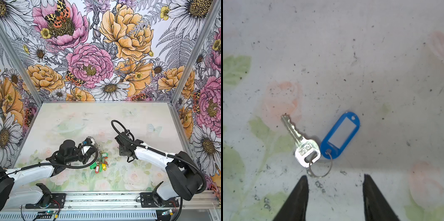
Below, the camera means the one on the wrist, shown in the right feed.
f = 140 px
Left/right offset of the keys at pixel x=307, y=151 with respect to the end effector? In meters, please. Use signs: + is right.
-0.026

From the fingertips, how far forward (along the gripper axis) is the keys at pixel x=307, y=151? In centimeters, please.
4.4

